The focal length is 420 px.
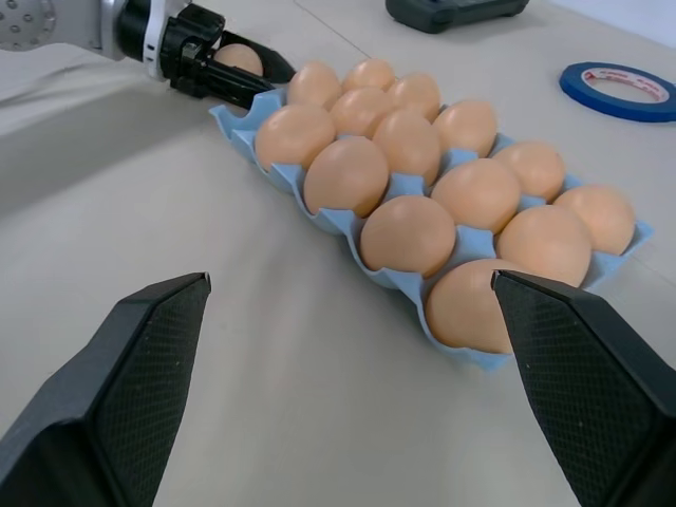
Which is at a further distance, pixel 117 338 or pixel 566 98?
pixel 566 98

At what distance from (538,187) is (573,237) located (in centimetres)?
4.4

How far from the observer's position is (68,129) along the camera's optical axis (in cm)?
30.0

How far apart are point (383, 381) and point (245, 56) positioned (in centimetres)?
28.6

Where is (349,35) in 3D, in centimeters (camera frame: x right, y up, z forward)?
(2.0, 25.3, 47.9)

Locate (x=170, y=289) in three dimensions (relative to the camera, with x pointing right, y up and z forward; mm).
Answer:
(-32, -7, 82)

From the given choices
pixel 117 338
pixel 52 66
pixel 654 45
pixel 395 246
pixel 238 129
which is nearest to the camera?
pixel 117 338

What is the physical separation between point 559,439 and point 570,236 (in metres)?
0.142

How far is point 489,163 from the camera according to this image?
0.701 feet

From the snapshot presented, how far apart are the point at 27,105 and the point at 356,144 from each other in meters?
0.275

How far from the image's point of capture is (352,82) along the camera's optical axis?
0.978 ft

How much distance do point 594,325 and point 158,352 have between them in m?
0.074

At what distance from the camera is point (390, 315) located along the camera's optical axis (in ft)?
0.686

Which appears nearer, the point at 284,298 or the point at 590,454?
the point at 590,454

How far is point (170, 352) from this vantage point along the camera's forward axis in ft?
0.256

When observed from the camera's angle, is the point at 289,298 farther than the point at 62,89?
No

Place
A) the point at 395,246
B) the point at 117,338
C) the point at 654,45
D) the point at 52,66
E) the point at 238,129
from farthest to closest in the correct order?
the point at 654,45
the point at 52,66
the point at 238,129
the point at 395,246
the point at 117,338

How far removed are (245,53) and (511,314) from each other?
1.065 feet

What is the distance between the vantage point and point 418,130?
23.7 cm

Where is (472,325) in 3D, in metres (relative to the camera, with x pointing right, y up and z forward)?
(0.057, -0.029, 0.167)

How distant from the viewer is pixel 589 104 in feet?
1.289

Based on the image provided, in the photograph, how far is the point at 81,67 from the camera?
0.367 meters

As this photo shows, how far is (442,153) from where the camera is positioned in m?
0.248
